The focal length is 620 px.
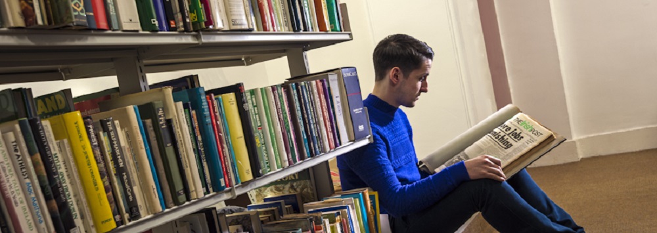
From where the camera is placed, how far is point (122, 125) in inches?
48.0

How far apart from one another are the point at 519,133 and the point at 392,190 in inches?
20.4

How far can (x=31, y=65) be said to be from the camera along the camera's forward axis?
1.43 metres

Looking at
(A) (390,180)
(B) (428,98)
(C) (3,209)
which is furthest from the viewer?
(B) (428,98)

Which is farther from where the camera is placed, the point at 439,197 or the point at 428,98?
the point at 428,98

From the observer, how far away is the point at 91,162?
112 cm

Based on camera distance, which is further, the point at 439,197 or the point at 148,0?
the point at 439,197

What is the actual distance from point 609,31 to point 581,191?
5.17 ft

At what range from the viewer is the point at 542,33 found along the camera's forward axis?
15.5 feet

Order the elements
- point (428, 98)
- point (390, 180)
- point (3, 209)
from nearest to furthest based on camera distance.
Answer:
point (3, 209), point (390, 180), point (428, 98)

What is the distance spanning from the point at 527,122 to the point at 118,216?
1511 millimetres

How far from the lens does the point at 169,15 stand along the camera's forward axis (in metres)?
1.37

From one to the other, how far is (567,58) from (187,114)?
4.09 meters

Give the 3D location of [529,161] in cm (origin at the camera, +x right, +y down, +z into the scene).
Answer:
(68, 15, 209)

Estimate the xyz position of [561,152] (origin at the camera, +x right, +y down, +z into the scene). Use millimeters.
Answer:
(1807, 280, 4797)

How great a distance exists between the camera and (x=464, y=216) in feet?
6.66

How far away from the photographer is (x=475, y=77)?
4516mm

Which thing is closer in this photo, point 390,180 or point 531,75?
point 390,180

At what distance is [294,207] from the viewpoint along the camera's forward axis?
2092mm

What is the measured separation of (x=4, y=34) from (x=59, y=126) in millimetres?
182

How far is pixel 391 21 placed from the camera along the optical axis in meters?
4.48

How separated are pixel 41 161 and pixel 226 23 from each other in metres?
0.62

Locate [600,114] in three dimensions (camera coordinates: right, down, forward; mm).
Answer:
(2114, -15, 4801)
